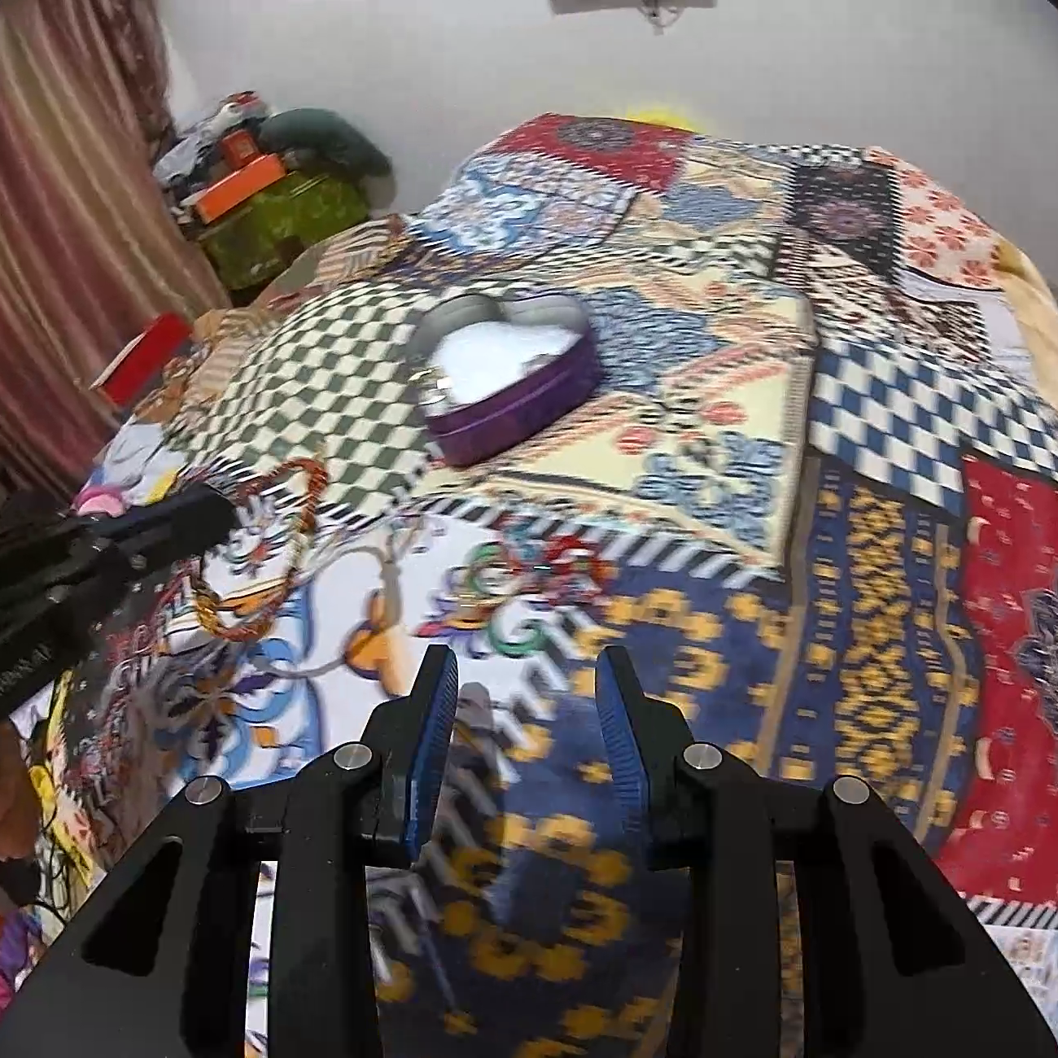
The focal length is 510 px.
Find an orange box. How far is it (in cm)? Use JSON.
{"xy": [266, 170], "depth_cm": 105.7}
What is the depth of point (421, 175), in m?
1.350
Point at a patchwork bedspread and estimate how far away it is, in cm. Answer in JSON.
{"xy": [818, 494], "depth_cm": 16.9}
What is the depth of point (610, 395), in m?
0.207
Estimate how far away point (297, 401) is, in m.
0.295
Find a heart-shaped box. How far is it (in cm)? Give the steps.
Position in the image: (560, 383)
Opposite edges: (415, 397), (592, 336)
Apparent size = √((592 − 415)² + (397 − 336)²) = 187 px
True size ≈ 8.8 cm
Distance from the camera = focal length × true size ÷ apparent size = 510 × 8.8 ÷ 187 = 24.0 cm
